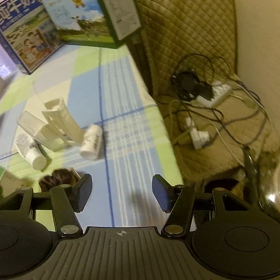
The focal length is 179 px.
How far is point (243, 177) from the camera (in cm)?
49.0
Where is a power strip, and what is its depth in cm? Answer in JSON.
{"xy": [215, 94], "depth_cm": 61.1}
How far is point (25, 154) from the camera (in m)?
0.291
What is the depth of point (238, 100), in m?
0.596
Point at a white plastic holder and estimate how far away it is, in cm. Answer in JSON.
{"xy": [61, 119], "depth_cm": 23.8}
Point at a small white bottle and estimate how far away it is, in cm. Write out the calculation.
Location: (92, 145)
Edges: (87, 159), (95, 124)
Apparent size = sqrt((95 - 87)**2 + (159 - 124)**2) = 36 px
Actual size ~ 5.3 cm
Distance from the camera = focal length * actual size / apparent size = 179 * 5.3 / 36 = 26.4 cm
